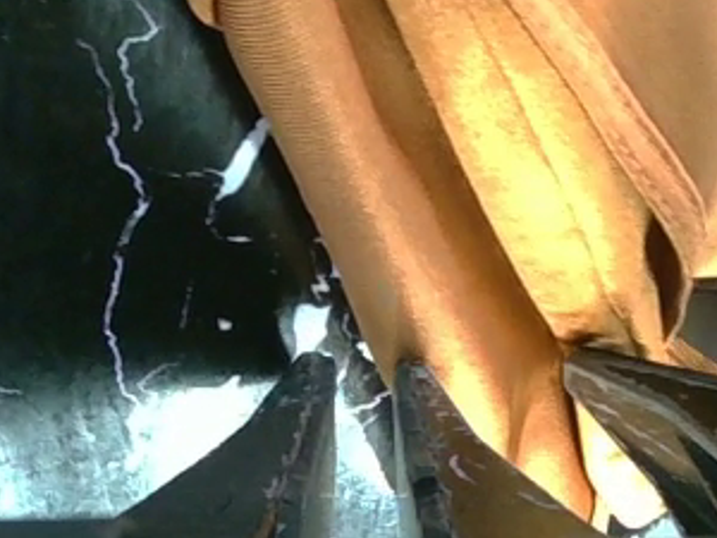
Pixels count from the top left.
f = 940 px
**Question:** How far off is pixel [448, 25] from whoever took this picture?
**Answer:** 123 millimetres

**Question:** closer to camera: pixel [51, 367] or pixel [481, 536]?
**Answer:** pixel [481, 536]

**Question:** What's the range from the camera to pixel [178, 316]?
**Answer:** 131 millimetres

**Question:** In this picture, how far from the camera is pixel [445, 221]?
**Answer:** 145 millimetres

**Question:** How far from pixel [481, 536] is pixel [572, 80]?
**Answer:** 74 millimetres

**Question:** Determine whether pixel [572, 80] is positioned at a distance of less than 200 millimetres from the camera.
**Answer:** yes

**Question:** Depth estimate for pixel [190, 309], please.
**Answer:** 132 millimetres

